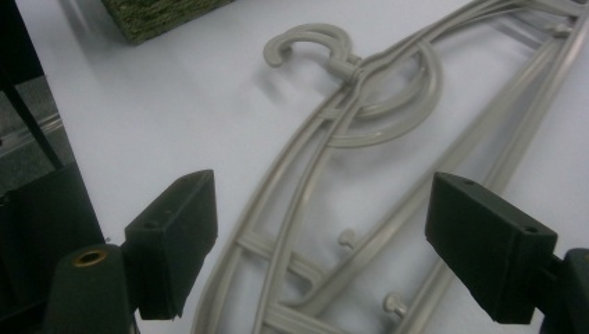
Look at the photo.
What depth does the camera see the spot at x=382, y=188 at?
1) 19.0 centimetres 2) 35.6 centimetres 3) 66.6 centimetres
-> 1) 19.0 centimetres
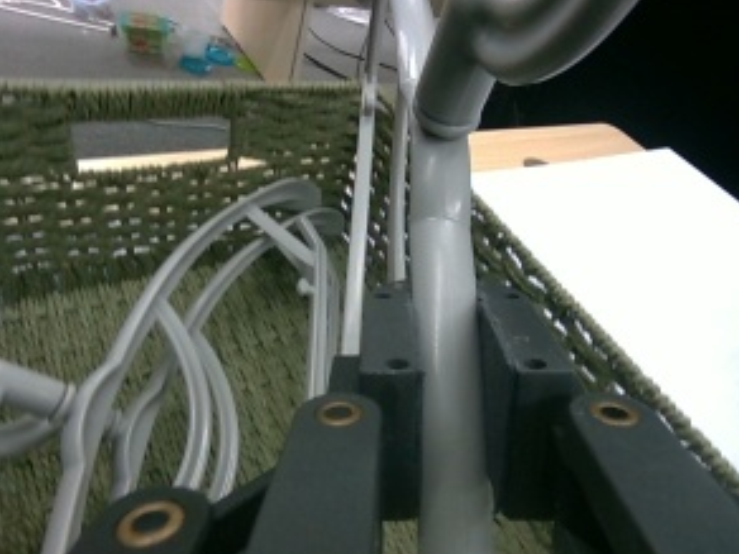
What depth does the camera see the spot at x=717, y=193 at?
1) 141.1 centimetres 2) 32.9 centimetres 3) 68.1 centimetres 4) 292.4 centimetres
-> 3) 68.1 centimetres
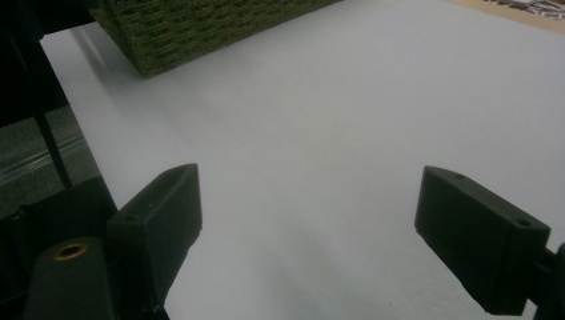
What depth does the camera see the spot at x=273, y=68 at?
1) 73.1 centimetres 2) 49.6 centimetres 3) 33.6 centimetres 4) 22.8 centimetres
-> 3) 33.6 centimetres
